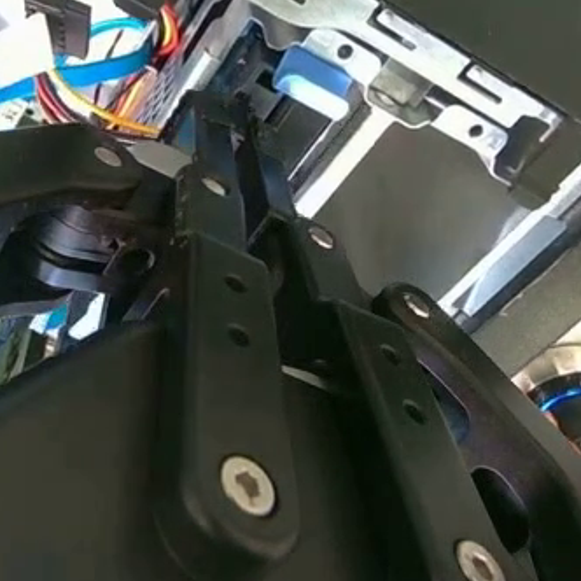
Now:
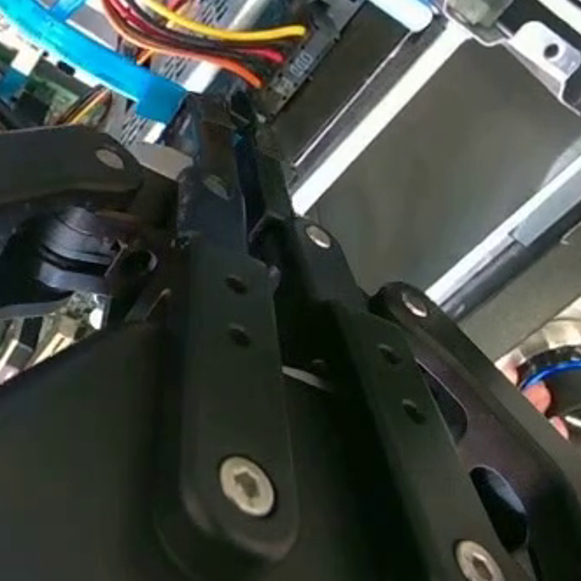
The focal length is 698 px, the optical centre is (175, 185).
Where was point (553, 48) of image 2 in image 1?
[478, 128]
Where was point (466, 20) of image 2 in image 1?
[393, 101]
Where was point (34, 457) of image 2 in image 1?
on the gripper
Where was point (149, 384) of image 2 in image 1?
on the gripper
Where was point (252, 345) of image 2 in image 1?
on the gripper
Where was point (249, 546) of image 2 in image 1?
on the gripper
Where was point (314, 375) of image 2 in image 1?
on the gripper
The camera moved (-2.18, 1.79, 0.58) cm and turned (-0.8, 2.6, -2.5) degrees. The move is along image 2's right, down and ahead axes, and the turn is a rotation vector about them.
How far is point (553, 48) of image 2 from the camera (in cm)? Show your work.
Same point in image 1: (478, 128)
Lens distortion: small
Without the rotation = (478, 128) rotated by (0.8, -2.6, 2.5) degrees = (444, 132)
Parallax in x = 444 - 553 = -109 px
Pixels from centre = 444 - 175 = 269 px
Depth = (focal length · move right - pixels from centre · move ahead) / parallax = (698 · (-2.18) - 269 · 0.58) / (-109) = (-1521.64 - 156.02) / (-109) = -1677.66 / (-109) = 15.4 cm
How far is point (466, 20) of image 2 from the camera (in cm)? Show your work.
Same point in image 1: (393, 101)
Lens distortion: small
Without the rotation = (393, 101) rotated by (0.8, -2.6, 2.5) degrees = (363, 101)
Parallax in x = 363 - 466 = -103 px
Pixels from centre = 363 - 175 = 188 px
Depth = (focal length · move right - pixels from centre · move ahead) / parallax = (698 · (-2.18) - 188 · 0.58) / (-103) = (-1521.64 - 109.04) / (-103) = -1630.68 / (-103) = 15.8 cm
